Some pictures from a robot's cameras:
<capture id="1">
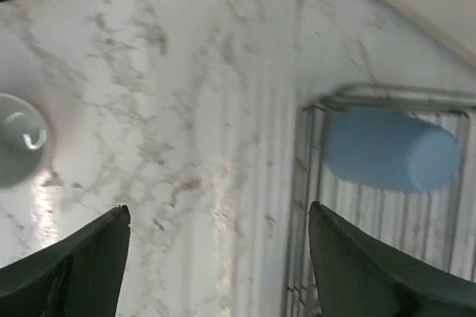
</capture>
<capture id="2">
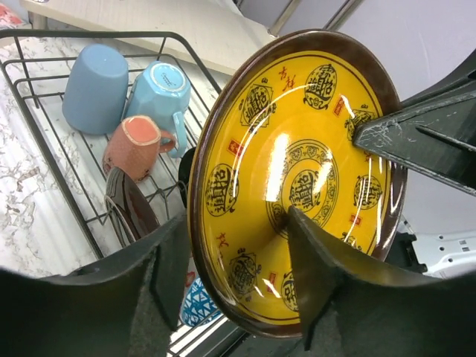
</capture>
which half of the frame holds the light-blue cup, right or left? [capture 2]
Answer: left
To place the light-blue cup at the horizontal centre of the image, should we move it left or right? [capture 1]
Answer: left
